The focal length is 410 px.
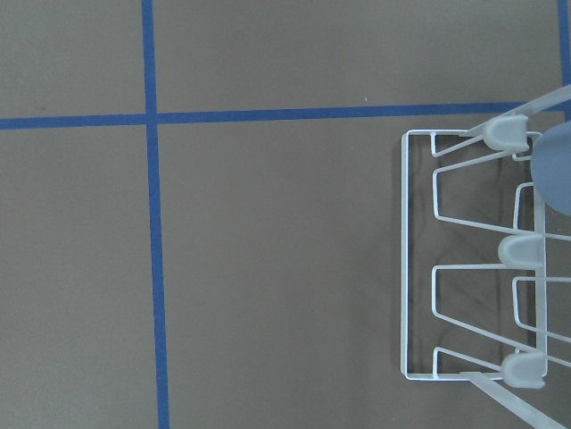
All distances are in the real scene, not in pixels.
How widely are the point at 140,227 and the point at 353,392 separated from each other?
25.4 centimetres

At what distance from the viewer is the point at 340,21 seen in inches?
15.64

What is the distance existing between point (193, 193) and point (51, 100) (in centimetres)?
15.8

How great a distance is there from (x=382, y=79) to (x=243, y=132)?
143 mm

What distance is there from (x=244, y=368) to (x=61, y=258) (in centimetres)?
19.9

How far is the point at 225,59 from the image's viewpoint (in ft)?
1.288

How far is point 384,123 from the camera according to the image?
39.7 cm

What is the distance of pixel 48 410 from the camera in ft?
1.249

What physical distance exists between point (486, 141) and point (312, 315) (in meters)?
0.224

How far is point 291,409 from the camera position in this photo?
389 mm

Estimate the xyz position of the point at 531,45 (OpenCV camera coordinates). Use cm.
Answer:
(24.1, -16.8, 40.4)

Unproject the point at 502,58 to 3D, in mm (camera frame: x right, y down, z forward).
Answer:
(212, -154, 403)

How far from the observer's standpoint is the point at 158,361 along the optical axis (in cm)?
38.5

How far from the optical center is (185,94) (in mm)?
391

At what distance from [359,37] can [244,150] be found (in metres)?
0.156

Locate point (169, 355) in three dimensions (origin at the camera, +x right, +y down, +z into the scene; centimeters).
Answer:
(-10.8, 12.9, 38.5)

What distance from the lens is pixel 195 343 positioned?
386 mm

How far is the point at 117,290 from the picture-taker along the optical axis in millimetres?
385
